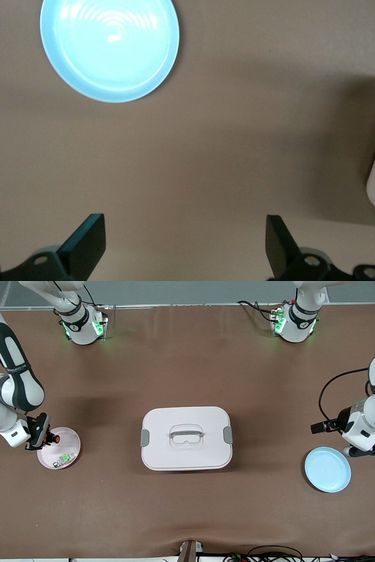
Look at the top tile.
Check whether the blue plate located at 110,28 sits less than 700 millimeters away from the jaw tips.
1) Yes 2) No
1
